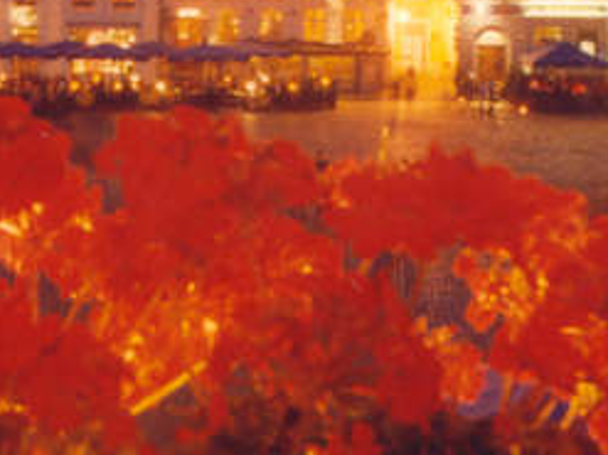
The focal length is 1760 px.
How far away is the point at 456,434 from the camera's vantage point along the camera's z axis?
2097 mm

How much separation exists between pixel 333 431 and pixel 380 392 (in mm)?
71

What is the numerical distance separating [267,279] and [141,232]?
19cm

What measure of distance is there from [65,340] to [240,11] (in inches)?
1714

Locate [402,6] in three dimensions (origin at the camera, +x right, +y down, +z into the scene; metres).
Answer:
(2.60, -5.87, 46.64)

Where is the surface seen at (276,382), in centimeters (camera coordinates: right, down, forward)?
(-3, 19, 214)

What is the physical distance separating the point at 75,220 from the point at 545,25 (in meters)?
45.1

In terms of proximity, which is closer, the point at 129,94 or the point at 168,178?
the point at 168,178

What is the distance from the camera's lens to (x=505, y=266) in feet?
7.96

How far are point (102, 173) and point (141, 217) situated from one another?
108 mm

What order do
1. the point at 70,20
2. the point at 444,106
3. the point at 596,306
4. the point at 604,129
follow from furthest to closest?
the point at 70,20, the point at 444,106, the point at 604,129, the point at 596,306

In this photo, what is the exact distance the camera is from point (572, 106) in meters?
36.2

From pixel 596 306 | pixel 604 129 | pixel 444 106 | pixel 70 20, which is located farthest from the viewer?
pixel 70 20

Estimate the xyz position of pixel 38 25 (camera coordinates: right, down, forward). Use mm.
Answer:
(-6873, -5220, 45036)

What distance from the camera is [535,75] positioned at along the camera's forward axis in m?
38.1

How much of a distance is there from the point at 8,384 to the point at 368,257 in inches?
19.1

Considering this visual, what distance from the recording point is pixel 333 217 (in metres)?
2.26

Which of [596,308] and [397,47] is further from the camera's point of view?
[397,47]

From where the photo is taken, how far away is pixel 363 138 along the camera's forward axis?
1087 inches

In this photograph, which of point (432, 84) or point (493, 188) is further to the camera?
point (432, 84)

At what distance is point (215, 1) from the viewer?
45177mm

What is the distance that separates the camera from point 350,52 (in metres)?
41.9

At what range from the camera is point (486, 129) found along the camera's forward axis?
3051 centimetres
